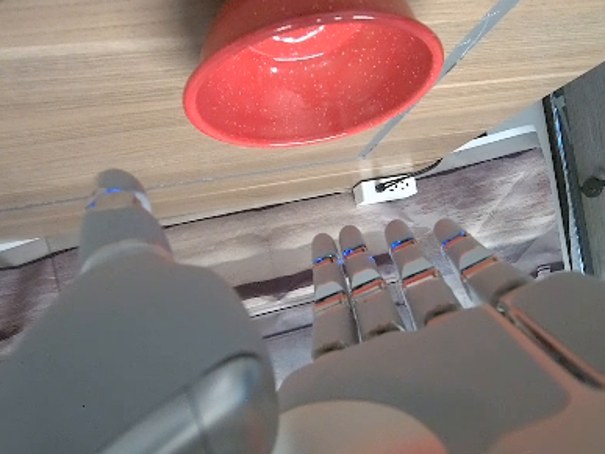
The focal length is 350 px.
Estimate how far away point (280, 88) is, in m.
0.278
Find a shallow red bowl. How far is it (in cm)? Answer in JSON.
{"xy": [311, 54], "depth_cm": 26.7}
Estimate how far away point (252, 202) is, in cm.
79.3
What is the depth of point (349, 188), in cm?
85.8
